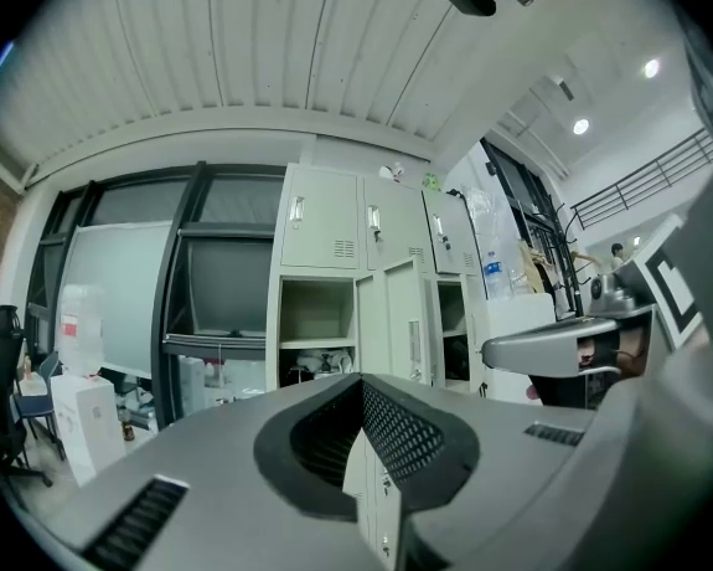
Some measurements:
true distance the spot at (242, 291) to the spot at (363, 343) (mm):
1110
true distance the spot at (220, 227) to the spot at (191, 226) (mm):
237
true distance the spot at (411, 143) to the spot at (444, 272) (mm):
1438
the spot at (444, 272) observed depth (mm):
715
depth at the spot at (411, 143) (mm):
1418
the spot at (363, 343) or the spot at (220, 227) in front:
spot at (363, 343)
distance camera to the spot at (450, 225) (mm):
792
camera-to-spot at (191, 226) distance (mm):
1085
